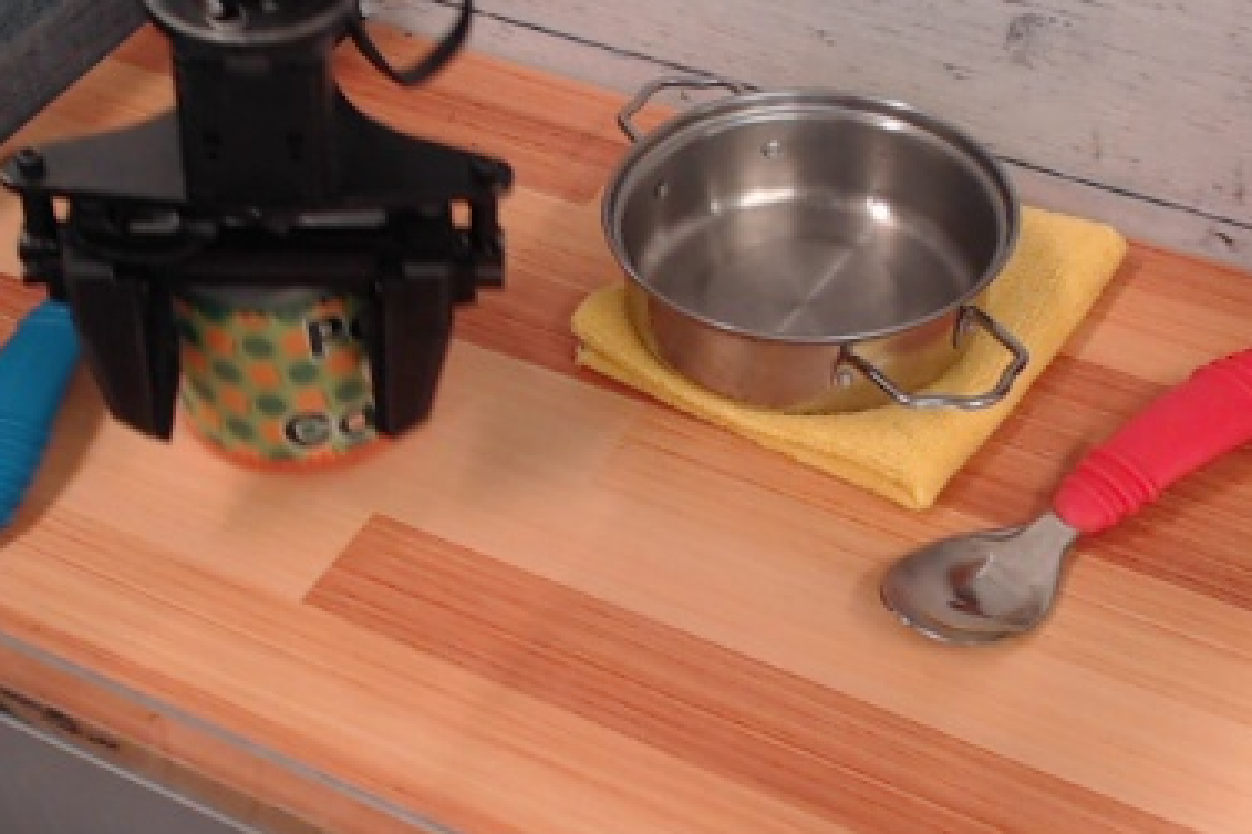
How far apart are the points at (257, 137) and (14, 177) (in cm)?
5.2
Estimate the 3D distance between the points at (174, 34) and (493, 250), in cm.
8.6
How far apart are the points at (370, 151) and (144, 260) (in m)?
0.053
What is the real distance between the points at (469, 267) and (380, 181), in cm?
3.0
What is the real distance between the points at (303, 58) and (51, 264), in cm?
7.8
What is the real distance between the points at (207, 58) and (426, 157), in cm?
5.6
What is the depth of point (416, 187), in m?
0.418
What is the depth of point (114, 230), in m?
0.427
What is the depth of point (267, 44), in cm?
37.7
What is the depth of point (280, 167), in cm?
40.6
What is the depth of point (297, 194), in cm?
41.1
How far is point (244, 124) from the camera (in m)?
0.398
